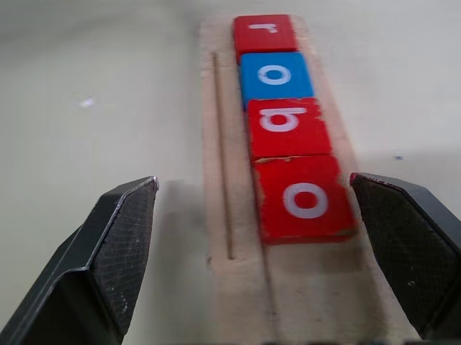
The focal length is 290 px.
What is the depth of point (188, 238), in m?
0.10
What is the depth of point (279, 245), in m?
0.10
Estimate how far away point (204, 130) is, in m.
0.12
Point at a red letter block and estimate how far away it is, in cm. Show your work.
Pixel: (303, 204)
Edge pixels: (258, 202), (346, 197)
Apparent size = √((346 - 258)² + (202 - 197)²) = 88 px
Physical size ≈ 3.1 cm
Depth = focal length · physical size / apparent size = 290 · 3.1 / 88 = 10.2 cm
